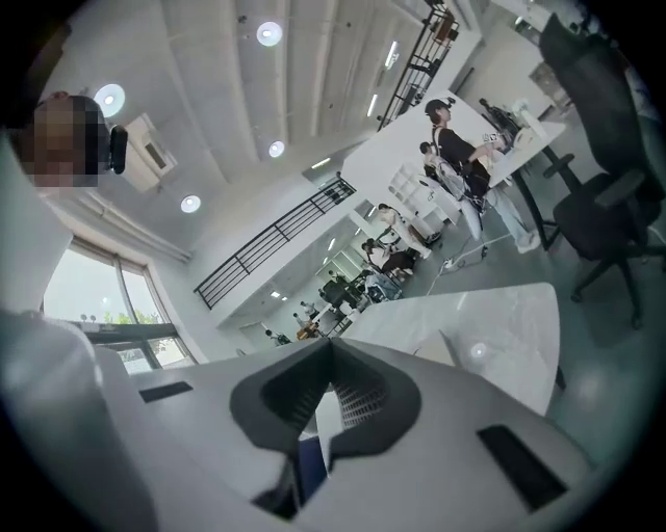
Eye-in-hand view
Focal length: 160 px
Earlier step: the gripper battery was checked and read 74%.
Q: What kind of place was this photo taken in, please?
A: It was taken in a large, open indoor workspace with people working in it.
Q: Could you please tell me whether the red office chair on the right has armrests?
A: Yes, but the chair is black.
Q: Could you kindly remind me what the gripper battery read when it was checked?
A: The gripper battery read 74%.
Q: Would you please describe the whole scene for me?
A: A wide, fisheye view shows a bright indoor space with white walls, a high white ceiling with round lights, and an upper level with black railings. Several people are standing or working around the room, and a dark gripper is in the foreground near a pale table. There is a large window on the left and an office chair on the right.
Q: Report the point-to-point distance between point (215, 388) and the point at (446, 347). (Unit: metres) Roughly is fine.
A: 0.4 meters
